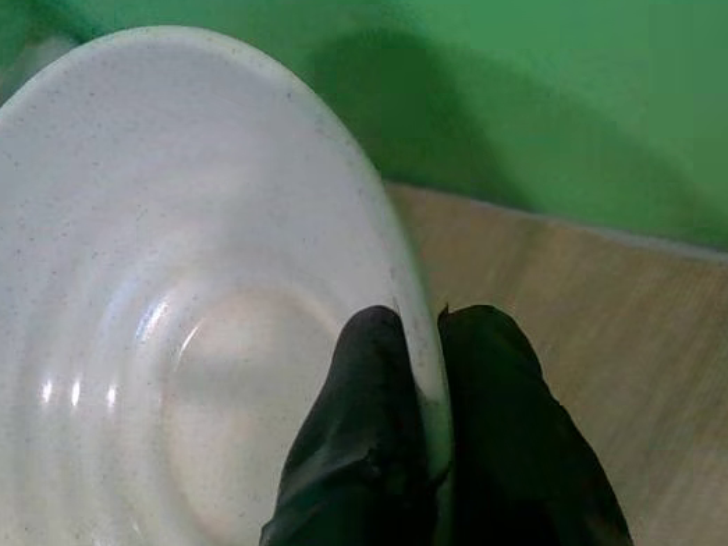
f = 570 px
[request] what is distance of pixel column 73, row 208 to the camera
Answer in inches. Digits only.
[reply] 6.0
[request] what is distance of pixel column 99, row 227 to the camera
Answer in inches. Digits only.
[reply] 6.1
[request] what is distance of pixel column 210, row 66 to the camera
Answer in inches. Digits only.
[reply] 4.2
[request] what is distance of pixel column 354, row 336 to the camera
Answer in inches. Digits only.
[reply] 3.2
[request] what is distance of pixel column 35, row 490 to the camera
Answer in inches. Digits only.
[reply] 6.4
